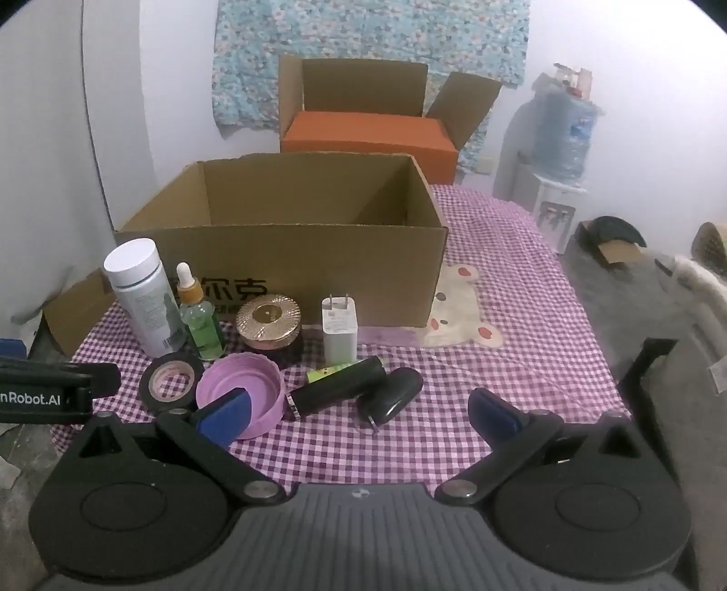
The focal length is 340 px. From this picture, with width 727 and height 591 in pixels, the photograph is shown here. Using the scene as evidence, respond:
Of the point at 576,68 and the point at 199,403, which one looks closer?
the point at 199,403

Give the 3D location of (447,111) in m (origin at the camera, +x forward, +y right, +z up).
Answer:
(0.816, 0.239, 0.559)

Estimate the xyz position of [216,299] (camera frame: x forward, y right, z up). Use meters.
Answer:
(0.296, -0.135, 0.010)

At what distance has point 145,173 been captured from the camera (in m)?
0.863

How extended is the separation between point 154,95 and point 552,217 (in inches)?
61.30

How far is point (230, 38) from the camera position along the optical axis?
0.990m

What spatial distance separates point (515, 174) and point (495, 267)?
1.192 metres

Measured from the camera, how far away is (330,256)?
10.42 inches

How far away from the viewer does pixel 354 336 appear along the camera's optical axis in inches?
10.01

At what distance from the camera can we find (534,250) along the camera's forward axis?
0.443 meters

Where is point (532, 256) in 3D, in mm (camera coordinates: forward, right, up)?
(432, 240, 76)

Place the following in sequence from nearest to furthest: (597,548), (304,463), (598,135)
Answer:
(597,548) → (304,463) → (598,135)

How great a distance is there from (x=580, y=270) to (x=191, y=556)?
5.327 feet

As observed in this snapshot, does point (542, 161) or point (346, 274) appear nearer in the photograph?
point (346, 274)

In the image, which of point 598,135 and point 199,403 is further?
point 598,135

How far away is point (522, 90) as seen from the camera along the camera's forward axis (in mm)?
1097

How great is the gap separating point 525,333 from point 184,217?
0.415m

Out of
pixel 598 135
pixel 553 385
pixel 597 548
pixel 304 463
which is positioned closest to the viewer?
pixel 597 548

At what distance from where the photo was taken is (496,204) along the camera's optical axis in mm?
549

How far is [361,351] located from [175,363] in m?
0.164

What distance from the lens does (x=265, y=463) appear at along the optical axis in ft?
0.696

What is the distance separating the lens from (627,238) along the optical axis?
51.36 inches

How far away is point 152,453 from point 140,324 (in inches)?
8.62
